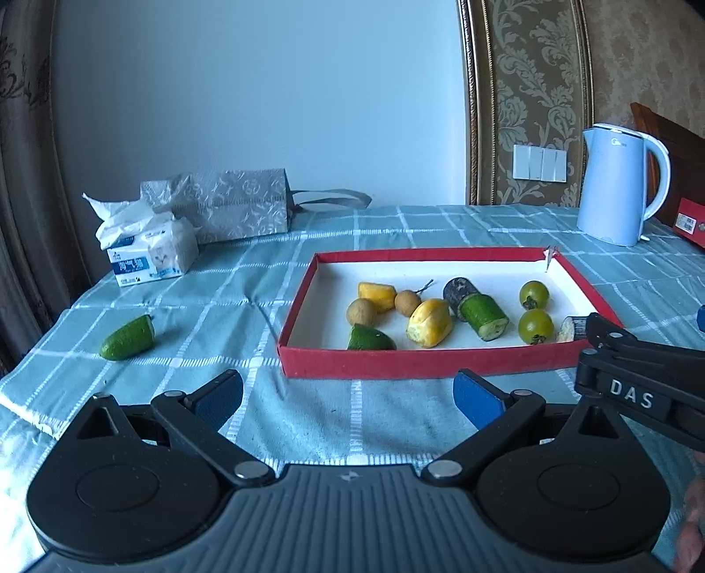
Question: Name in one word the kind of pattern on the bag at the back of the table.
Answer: Floral

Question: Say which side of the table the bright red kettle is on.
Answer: The right, but the kettle is light blue.

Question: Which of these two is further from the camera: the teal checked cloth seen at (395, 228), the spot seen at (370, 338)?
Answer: the teal checked cloth

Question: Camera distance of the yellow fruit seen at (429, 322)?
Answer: 276 mm

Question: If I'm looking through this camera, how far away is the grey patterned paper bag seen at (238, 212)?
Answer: 553 mm

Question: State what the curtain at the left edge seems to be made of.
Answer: The curtain seems to be made of fabric.

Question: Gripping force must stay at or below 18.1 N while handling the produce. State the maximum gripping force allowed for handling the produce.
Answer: 18.1 N

